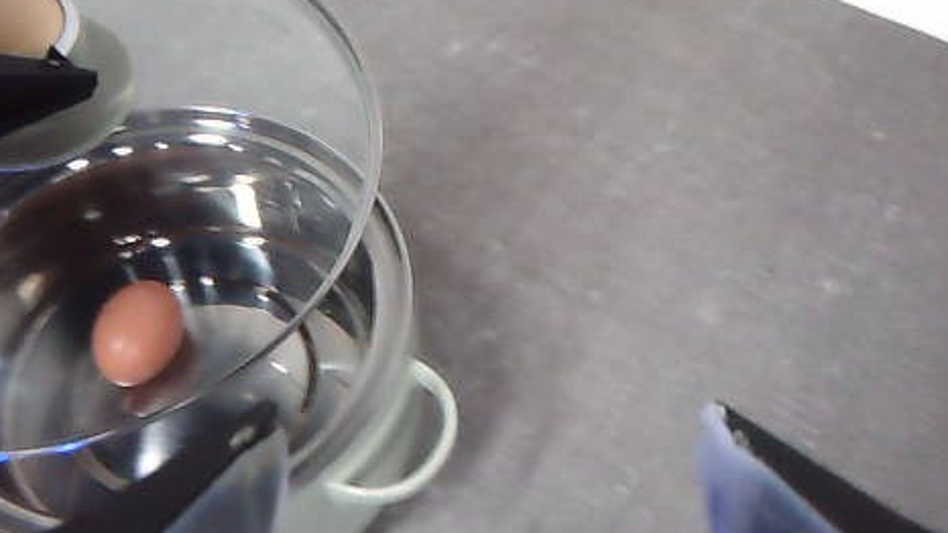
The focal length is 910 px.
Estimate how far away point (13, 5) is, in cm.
27.9
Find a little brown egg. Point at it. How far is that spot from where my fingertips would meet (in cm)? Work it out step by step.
Where the fingertips would meet: at (495, 424), depth ≈ 13.4 cm
Little brown egg: at (141, 334), depth ≈ 46.2 cm
Ahead = object depth − fingertip depth = 46.2 − 13.4 = 32.8 cm
Right of the fingertips ≈ -17.8 cm
Down from the fingertips ≈ 1.8 cm
Total distance = √(ahead² + right² + down²) = √(32.8² + (-17.8)² + 1.8²) = 37.4 cm
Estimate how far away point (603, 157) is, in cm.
65.7
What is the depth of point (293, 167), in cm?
47.5
